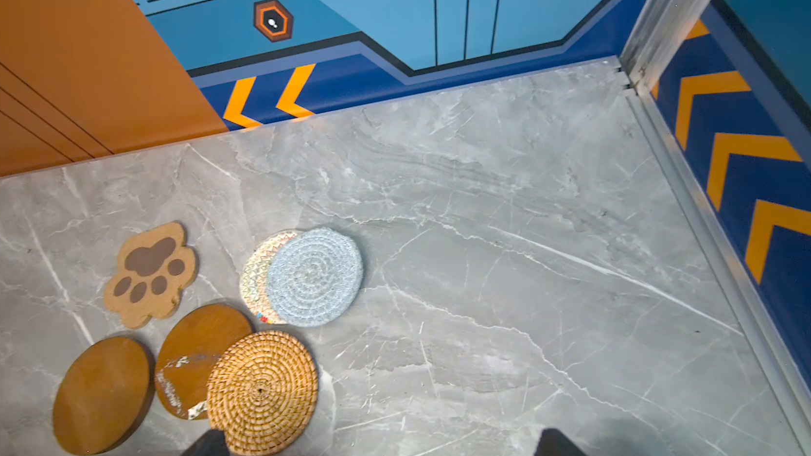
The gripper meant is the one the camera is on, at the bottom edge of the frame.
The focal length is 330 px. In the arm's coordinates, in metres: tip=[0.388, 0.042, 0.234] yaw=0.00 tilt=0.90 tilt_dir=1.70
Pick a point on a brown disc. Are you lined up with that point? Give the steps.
Brown disc: pixel (208, 331)
Where the gripper would land if it went straight down: (425, 426)
Error right in the image ≈ -0.226 m
Error up in the image ≈ 0.087 m
Image right, in the arm's axes = (cos(yaw), sin(yaw)) = (cos(0.00), sin(0.00)) = (1.000, 0.000)
Image up, in the arm's axes = (-sin(yaw), cos(yaw)) = (0.000, 1.000)
Move = error right × image right + error up × image up = -0.226 × (1.000, 0.000) + 0.087 × (0.000, 1.000) = (-0.226, 0.087) m
New position = tip + move = (0.388, 0.042) + (-0.226, 0.087) = (0.162, 0.129) m
Distance to move = √((-0.226)² + 0.087²) = 0.242 m
Lined up (within 0.02 m)? 0.242 ≥ 0.02, so no
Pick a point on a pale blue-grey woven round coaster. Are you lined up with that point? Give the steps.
Pale blue-grey woven round coaster: pixel (315, 272)
Where the gripper would land if it went straight down: (425, 426)
Error right in the image ≈ -0.109 m
Error up in the image ≈ 0.141 m
Image right, in the arm's axes = (cos(yaw), sin(yaw)) = (cos(0.00), sin(0.00)) = (1.000, 0.000)
Image up, in the arm's axes = (-sin(yaw), cos(yaw)) = (0.000, 1.000)
Move = error right × image right + error up × image up = -0.109 × (1.000, 0.000) + 0.141 × (0.000, 1.000) = (-0.109, 0.141) m
New position = tip + move = (0.388, 0.042) + (-0.109, 0.141) = (0.279, 0.183) m
Distance to move = √((-0.109)² + 0.141²) = 0.178 m
Lined up (within 0.02 m)? 0.178 ≥ 0.02, so no
